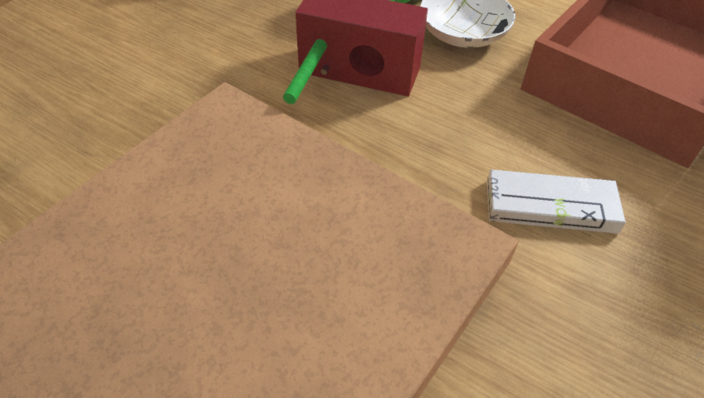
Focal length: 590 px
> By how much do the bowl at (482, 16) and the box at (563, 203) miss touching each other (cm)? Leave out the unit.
13.7
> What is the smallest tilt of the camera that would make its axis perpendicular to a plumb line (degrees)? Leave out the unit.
50
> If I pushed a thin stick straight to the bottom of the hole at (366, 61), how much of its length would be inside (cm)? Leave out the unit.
1.7
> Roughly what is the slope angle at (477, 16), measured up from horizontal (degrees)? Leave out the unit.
31
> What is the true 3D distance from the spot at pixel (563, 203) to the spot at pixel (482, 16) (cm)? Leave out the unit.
22.8
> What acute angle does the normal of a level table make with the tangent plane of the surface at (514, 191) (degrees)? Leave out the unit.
90
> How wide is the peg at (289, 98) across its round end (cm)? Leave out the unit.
1.0
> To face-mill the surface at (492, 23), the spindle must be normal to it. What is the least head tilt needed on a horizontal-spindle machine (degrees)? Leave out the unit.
57
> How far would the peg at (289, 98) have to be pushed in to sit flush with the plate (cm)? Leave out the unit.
6.9
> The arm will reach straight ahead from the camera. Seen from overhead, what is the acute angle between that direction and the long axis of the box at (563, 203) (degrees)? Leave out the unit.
85
